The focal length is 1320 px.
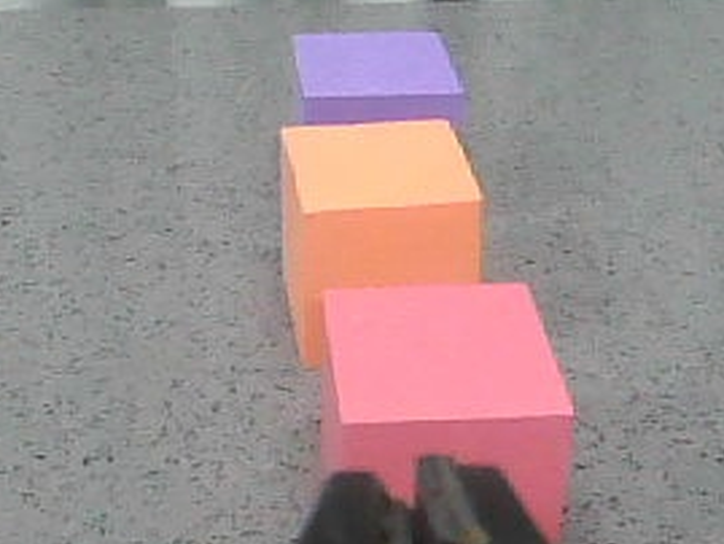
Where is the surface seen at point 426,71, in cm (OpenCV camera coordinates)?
(2.5, -7.8, 51.2)

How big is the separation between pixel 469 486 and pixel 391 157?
1.102ft

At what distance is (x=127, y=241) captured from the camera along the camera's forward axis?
51.3 cm

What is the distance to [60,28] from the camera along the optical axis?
2.266 feet

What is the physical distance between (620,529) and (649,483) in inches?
0.94

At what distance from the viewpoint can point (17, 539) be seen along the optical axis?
375mm

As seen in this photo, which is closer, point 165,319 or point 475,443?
point 475,443

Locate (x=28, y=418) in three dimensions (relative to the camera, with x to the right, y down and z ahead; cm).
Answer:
(-10.5, 4.6, 42.0)

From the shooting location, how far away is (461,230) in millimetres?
422

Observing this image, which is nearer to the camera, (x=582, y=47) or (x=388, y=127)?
(x=388, y=127)

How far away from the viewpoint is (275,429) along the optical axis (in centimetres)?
41.8

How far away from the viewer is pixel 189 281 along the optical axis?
49.0 cm

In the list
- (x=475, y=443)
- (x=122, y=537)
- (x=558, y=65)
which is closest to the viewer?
(x=475, y=443)

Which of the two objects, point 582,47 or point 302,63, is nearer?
point 302,63

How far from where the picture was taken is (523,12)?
2.392 ft

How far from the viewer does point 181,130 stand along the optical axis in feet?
1.95

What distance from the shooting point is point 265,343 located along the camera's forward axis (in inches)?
18.05

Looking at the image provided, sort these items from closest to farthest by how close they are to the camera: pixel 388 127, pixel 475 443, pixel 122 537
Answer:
pixel 475 443 < pixel 122 537 < pixel 388 127

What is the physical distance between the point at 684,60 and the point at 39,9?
34.3cm

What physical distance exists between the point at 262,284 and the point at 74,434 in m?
0.10

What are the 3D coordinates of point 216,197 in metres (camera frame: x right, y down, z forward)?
(-0.060, -0.030, 0.543)

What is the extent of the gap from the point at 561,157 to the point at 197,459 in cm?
24.7

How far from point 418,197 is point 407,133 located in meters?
0.05
